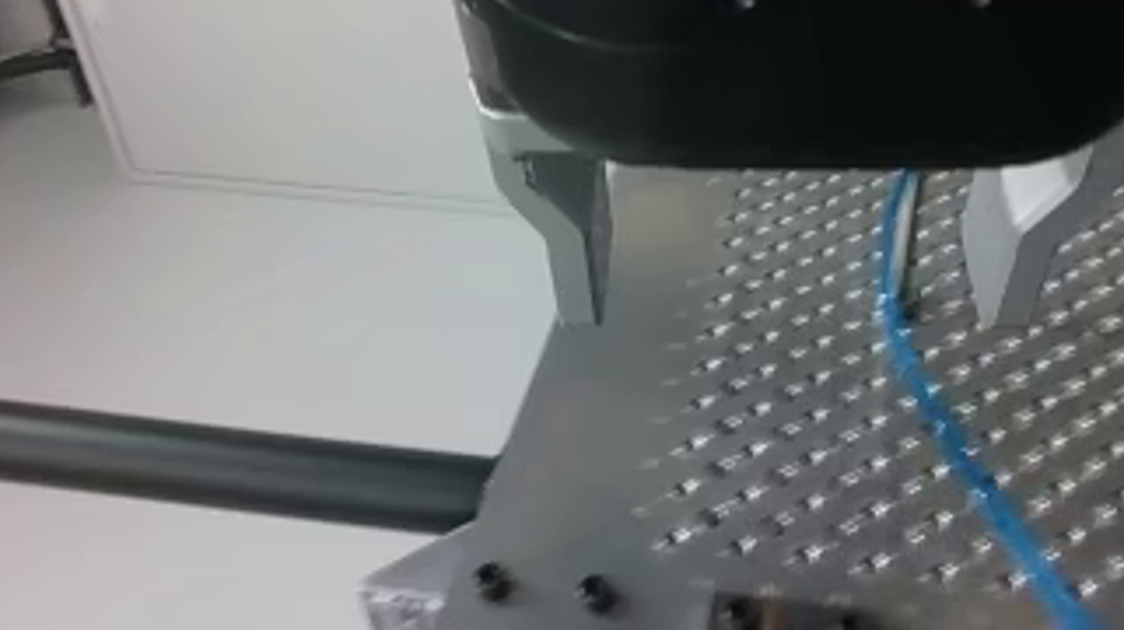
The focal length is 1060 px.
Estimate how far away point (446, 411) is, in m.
1.324
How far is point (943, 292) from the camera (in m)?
0.432
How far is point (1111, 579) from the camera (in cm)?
31.8
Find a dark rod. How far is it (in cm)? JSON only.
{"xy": [33, 446], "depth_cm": 39.2}
